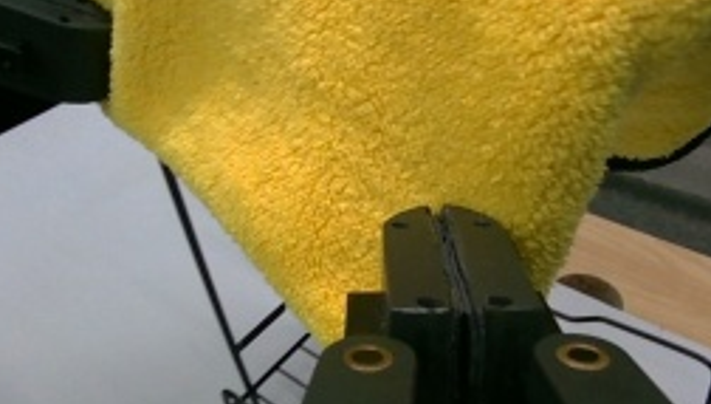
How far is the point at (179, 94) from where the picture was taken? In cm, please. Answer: The point at (179, 94) sits about 15.9 centimeters away.
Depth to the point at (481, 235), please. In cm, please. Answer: Looks like 9.3 centimeters.
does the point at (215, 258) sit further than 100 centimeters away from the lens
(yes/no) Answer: No.
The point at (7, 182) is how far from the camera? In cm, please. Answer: I'd say 56.0 centimeters.
